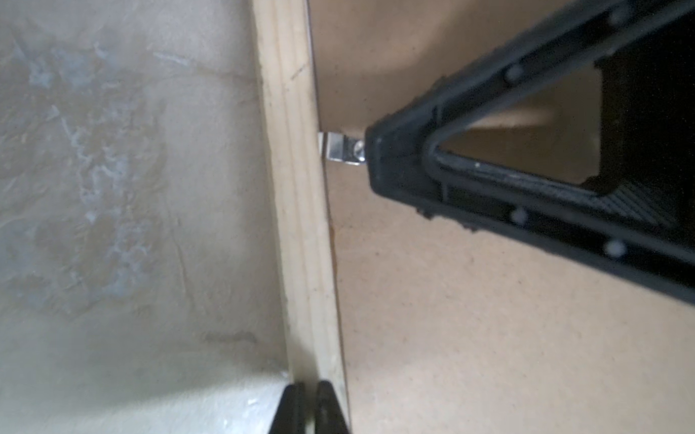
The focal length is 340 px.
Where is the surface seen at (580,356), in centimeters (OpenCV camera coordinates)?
(8.7, 4.9, 14.1)

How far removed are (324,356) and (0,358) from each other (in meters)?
0.096

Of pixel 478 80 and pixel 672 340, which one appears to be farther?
pixel 672 340

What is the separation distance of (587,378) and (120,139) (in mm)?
184

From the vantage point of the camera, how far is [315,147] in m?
0.096

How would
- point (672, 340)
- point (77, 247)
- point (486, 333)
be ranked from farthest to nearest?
1. point (672, 340)
2. point (486, 333)
3. point (77, 247)

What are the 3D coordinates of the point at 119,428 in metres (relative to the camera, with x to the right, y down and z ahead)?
(-0.072, 0.062, 0.101)

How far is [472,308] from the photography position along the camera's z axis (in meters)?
0.128

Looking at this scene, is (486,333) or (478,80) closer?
(478,80)

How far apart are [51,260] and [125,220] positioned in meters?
0.024

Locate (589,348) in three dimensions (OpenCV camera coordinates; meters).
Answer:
(0.090, 0.046, 0.141)

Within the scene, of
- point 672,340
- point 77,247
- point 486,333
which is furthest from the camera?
point 672,340

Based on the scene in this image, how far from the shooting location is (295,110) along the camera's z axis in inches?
3.69

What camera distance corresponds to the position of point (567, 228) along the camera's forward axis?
0.075 meters

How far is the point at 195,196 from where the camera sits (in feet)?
0.337

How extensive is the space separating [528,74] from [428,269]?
0.068 metres

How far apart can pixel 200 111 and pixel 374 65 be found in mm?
57

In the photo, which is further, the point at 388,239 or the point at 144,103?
the point at 388,239

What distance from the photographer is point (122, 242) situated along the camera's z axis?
9.8 cm

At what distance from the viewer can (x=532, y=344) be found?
0.135 metres

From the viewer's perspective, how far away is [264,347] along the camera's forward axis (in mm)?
112

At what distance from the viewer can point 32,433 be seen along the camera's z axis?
9.4cm

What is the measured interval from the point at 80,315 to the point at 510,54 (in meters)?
0.129
